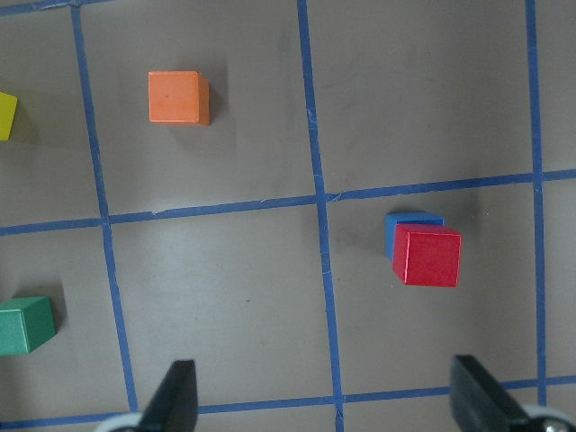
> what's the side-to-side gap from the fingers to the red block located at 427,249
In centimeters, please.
10.8 centimeters right
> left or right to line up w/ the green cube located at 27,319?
left
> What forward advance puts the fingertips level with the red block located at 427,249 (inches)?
8.3 inches
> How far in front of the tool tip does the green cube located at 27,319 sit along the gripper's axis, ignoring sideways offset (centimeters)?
27.8 centimeters
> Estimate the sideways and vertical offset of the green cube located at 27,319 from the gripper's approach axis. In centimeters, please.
29.4 centimeters left; 8.5 centimeters down
